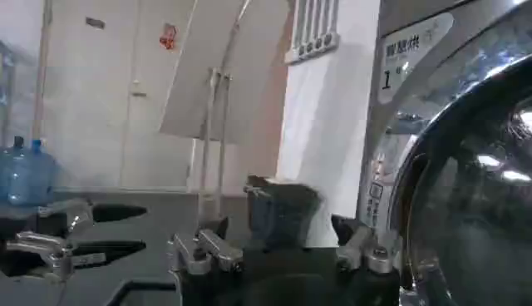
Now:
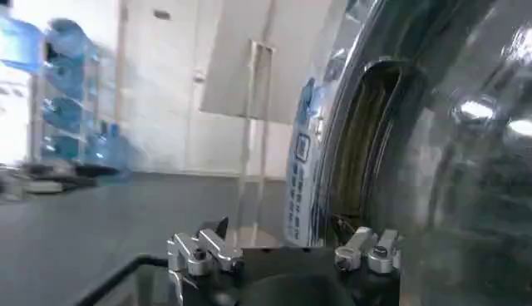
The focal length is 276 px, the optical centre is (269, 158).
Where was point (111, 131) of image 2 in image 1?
[33, 148]
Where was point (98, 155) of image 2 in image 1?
[12, 173]
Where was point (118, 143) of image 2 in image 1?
[42, 161]
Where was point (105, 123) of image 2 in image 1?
[22, 138]
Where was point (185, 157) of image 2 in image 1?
[120, 176]
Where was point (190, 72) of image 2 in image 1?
[127, 86]
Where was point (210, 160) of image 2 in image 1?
[148, 177]
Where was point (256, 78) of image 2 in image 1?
[214, 103]
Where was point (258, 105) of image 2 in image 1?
[217, 128]
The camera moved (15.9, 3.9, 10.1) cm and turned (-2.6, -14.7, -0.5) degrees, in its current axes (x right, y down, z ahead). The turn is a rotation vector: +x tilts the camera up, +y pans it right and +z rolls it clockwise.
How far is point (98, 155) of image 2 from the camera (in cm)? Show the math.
Match in image 1: (12, 173)
Lens distortion: small
Without the rotation = (12, 173) rotated by (2.6, 14.7, 0.5) degrees = (121, 157)
Disparity in x = 121 - 98 = 23 px
Pixels from centre = 121 - 269 = -148 px
Depth = (focal length * move right - pixels from centre * move ahead) / disparity = (276 * 15.9 - (-148) * 10.1) / 23 = (4388.4 - (-1494.8)) / 23 = 5883.2 / 23 = 255.8 cm
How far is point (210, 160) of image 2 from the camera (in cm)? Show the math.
Match in image 1: (148, 177)
Lens distortion: small
Without the rotation = (148, 177) rotated by (2.6, 14.7, 0.5) degrees = (225, 163)
Disparity in x = 225 - 210 = 15 px
Pixels from centre = 225 - 269 = -44 px
Depth = (focal length * move right - pixels from centre * move ahead) / disparity = (276 * 15.9 - (-44) * 10.1) / 15 = (4388.4 - (-444.4)) / 15 = 4832.8 / 15 = 322.2 cm
